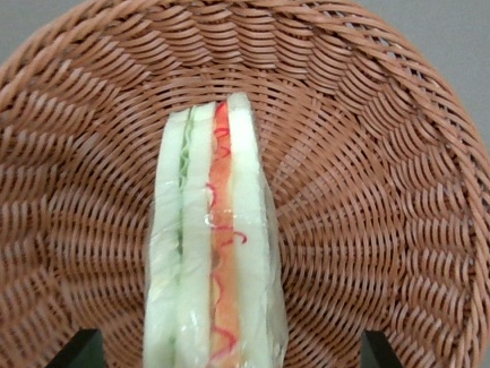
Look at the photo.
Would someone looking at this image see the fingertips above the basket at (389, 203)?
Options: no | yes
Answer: no
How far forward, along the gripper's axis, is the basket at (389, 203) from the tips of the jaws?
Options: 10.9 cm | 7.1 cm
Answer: 10.9 cm
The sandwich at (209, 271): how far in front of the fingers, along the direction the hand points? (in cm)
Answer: 1.0 cm
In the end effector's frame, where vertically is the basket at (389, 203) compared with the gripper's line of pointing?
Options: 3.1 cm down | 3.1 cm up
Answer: 3.1 cm up
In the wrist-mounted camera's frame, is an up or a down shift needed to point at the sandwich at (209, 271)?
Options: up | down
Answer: up
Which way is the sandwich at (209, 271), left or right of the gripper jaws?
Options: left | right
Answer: left
